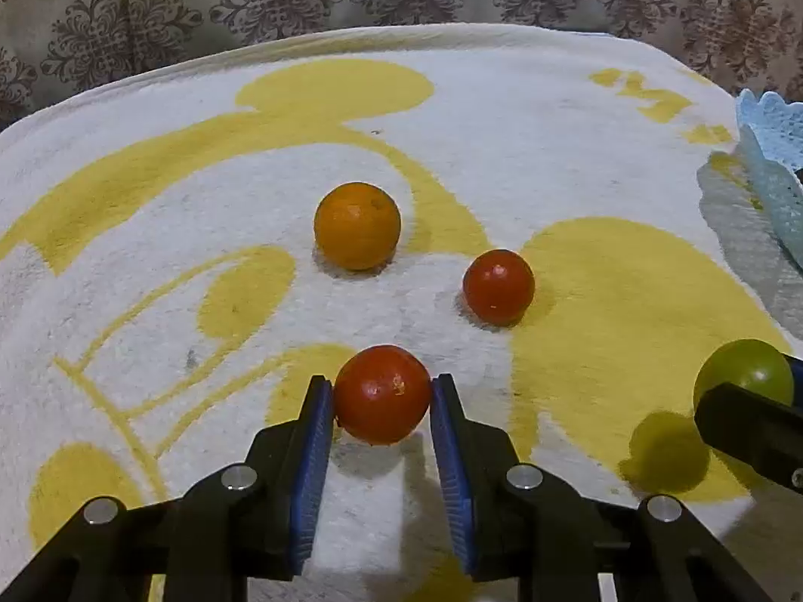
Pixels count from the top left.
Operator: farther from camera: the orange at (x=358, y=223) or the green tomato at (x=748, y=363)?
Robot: orange
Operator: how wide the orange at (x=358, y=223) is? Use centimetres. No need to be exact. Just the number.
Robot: 4
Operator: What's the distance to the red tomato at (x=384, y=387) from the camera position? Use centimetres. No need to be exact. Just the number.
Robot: 12
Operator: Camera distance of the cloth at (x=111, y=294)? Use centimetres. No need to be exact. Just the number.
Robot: 20
